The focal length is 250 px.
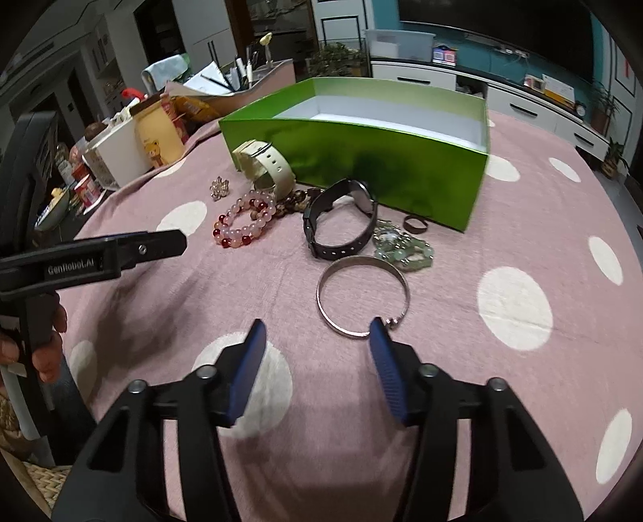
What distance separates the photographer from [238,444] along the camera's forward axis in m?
0.109

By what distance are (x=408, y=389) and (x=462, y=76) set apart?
6.352ft

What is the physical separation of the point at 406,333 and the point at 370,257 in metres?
0.060

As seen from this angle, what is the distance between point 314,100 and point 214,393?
43.4cm

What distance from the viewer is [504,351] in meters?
0.118

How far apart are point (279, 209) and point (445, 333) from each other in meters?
0.167

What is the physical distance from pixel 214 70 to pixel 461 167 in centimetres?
59.7

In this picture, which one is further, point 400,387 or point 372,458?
point 372,458

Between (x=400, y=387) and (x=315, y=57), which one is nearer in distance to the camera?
(x=400, y=387)

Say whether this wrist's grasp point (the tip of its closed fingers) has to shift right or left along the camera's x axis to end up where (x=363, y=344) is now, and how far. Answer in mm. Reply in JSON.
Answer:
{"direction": "right", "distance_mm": 26}

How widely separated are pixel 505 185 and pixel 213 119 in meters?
0.542

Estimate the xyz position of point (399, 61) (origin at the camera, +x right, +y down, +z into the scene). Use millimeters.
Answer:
(554, -1368, 1213)

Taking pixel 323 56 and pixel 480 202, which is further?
pixel 323 56

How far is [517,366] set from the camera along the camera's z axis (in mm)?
109

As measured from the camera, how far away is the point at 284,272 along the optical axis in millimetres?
183

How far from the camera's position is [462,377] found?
116 mm

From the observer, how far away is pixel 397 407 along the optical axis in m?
0.070

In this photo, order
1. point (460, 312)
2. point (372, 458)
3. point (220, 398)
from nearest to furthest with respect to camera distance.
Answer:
point (220, 398), point (372, 458), point (460, 312)

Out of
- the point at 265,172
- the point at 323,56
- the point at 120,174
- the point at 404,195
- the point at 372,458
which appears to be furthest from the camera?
the point at 323,56

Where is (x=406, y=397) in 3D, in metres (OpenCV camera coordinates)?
(0.028, 0.044, 0.067)

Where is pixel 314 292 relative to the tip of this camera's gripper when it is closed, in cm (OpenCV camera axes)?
(-0.4, -1.5, 4.0)

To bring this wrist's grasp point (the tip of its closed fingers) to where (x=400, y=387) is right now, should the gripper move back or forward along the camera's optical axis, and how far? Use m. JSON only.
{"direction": "back", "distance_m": 0.056}

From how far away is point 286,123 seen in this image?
19.8 cm

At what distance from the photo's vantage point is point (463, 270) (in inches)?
6.34

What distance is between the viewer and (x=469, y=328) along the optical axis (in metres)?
0.134

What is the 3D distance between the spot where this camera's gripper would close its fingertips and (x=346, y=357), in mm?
27

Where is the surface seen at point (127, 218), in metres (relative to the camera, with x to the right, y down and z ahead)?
(-0.284, -0.063, 0.283)
